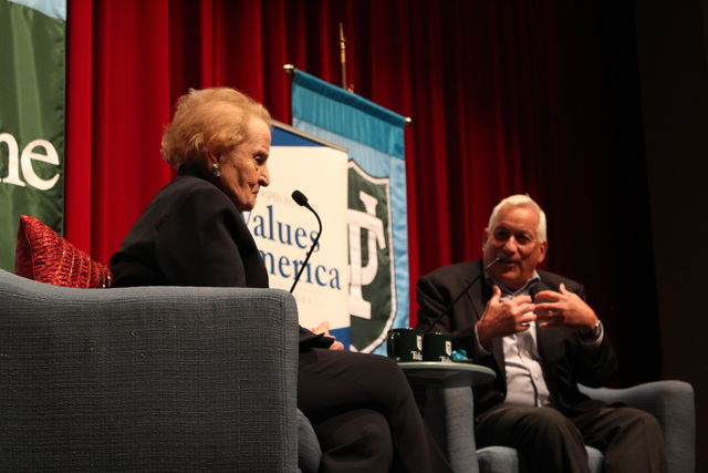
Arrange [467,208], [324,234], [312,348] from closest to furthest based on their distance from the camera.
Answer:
[312,348] → [324,234] → [467,208]

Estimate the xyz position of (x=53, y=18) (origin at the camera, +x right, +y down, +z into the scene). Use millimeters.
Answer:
(-916, -664, 3004)

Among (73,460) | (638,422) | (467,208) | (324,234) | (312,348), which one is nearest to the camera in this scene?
(73,460)

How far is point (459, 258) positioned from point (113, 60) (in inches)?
92.0

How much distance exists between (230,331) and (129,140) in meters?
2.11

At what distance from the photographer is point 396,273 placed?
4.19 m

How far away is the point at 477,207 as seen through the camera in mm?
5379

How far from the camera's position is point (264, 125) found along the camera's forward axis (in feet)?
7.79

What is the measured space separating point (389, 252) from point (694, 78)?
8.85 feet

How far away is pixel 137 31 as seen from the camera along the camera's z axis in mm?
3605

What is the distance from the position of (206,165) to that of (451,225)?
309cm

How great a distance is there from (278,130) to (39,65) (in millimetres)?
810

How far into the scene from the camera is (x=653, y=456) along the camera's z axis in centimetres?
285

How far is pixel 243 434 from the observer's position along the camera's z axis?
152 cm

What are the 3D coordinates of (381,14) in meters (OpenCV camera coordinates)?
(0.13, -1.10, 4.89)

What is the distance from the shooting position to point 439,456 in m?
1.87

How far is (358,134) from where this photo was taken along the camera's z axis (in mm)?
3973

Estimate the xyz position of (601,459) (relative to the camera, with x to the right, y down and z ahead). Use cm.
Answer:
(73, 66, 291)

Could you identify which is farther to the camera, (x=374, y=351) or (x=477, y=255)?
(x=477, y=255)

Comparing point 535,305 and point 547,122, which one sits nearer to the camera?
point 535,305

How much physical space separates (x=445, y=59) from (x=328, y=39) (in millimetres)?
992

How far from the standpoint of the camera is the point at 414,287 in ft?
16.0

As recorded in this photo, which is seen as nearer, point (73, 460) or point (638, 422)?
point (73, 460)
